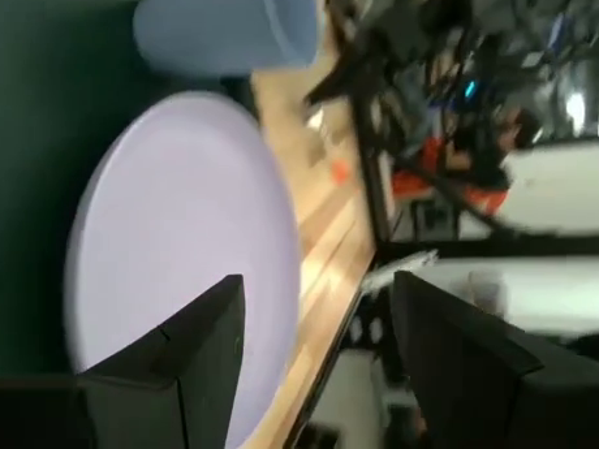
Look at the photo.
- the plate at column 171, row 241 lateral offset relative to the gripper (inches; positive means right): -3.4
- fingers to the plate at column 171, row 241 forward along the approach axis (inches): 6.9
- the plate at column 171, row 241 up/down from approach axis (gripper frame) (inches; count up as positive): -2.3
